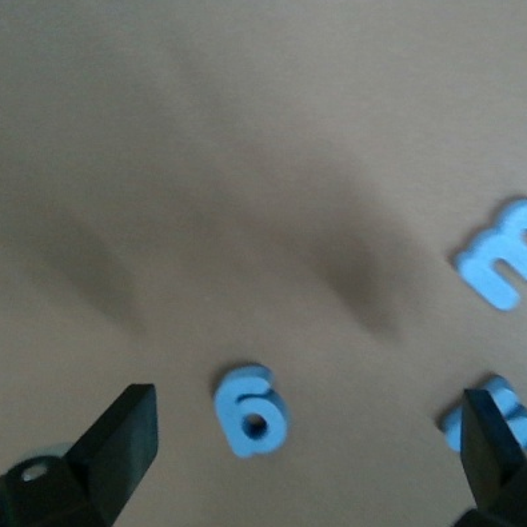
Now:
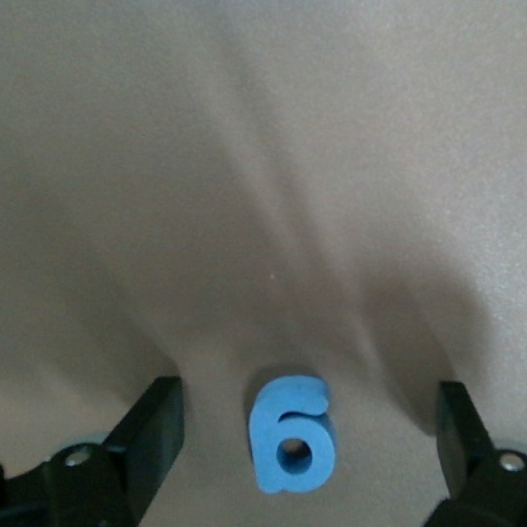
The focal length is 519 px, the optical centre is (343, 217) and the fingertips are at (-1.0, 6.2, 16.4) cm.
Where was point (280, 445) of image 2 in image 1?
[243, 420]
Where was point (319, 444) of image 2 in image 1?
[271, 416]
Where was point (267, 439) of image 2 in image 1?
[231, 418]
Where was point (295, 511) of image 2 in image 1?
[266, 467]
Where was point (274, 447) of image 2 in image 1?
[238, 423]
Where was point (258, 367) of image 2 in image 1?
[215, 365]
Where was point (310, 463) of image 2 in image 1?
[268, 430]
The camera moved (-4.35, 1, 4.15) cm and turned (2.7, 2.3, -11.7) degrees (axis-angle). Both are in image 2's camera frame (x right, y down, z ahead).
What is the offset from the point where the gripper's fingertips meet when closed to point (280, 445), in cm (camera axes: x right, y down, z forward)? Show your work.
In image 1: (243, 420)
Lens distortion: small
Corrected for the turn = (243, 420) rotated by (-2.7, -2.3, 11.7) degrees = (176, 423)
Parallax in x = 176 - 280 = -104 px
Pixels from centre = 176 - 343 = -167 px
Depth = (focal length × move right - pixels from centre × move ahead) / parallax = (519 × (-4.35) - (-167) × 4.15) / (-104) = (-2257.65 - (-693.05)) / (-104) = -1564.6 / (-104) = 15.0 cm
Right of the camera = (x - centre x) × depth / focal length = (280 - 343) × 15.0 / 519 = -1.8 cm
Down from the camera = (y - centre y) × depth / focal length = (445 - 217) × 15.0 / 519 = 6.6 cm
Offset = (right, down, depth) - fingertips = (-1.8, 6.6, 15.0) - (-1.0, 6.2, 16.4) = (-0.8, 0.4, -1.4) cm
Between the fingers? yes
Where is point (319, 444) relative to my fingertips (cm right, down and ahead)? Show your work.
In image 1: (271, 416)
Lens distortion: small
Corrected for the turn = (271, 416) rotated by (-2.7, -2.3, 11.7) degrees = (206, 425)
Parallax in x = 206 - 319 = -113 px
Pixels from centre = 206 - 343 = -137 px
Depth = (focal length × move right - pixels from centre × move ahead) / parallax = (519 × (-4.35) - (-137) × 4.15) / (-113) = (-2257.65 - (-568.55)) / (-113) = -1689.1 / (-113) = 14.9 cm
Right of the camera = (x - centre x) × depth / focal length = (319 - 343) × 14.9 / 519 = -0.7 cm
Down from the camera = (y - centre y) × depth / focal length = (444 - 217) × 14.9 / 519 = 6.5 cm
Offset = (right, down, depth) - fingertips = (-0.7, 6.5, 14.9) - (-1.0, 6.2, 16.4) = (0.3, 0.3, -1.5) cm
Between the fingers? yes
